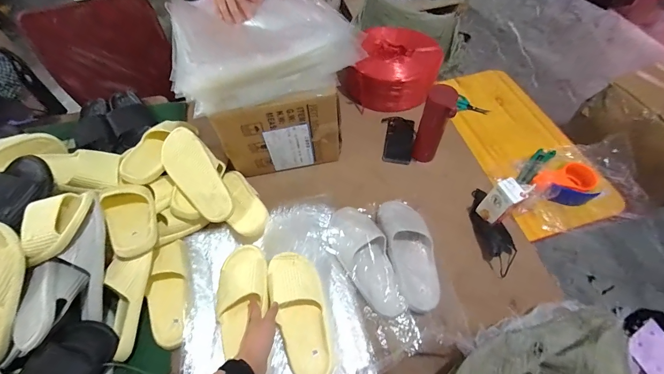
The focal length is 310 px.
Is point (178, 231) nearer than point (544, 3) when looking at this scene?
Yes

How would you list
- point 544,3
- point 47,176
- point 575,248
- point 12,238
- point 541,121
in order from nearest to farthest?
point 12,238
point 47,176
point 541,121
point 575,248
point 544,3

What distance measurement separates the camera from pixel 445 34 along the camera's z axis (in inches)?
46.00

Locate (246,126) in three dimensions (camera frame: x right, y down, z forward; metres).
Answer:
(-0.189, -0.133, 0.683)

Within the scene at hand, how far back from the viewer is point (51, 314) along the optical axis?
0.502 m

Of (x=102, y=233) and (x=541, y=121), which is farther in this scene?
(x=541, y=121)

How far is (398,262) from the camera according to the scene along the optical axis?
25.78 inches

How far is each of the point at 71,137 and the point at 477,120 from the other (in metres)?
1.193

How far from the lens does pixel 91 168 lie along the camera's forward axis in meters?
0.686

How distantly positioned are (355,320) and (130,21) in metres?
1.265

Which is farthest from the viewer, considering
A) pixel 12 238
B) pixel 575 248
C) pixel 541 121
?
pixel 575 248

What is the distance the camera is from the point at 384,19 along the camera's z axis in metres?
1.311

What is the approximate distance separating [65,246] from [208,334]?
30.2 cm

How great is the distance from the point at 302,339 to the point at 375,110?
25.41 inches

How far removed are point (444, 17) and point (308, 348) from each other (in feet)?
3.994

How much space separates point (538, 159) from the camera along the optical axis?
79.9 centimetres

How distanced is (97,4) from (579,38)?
2.355 metres

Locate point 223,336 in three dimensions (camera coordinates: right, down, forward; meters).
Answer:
(-0.214, 0.295, 0.610)

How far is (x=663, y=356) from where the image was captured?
0.629 meters

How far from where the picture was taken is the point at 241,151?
0.749m

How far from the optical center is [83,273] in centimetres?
55.9

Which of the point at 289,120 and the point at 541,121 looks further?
the point at 541,121

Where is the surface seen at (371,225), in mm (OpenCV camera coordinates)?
(90, 87, 695)
